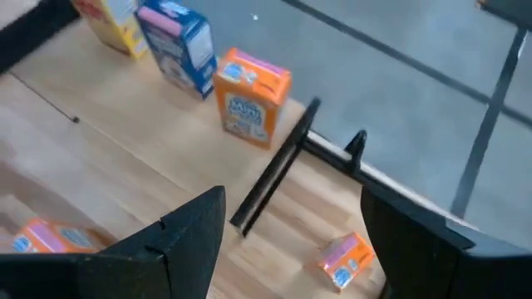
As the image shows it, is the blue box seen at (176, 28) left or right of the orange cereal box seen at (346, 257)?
Left
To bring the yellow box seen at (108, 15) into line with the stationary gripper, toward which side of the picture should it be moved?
Right
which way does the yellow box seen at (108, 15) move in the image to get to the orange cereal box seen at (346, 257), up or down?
Down
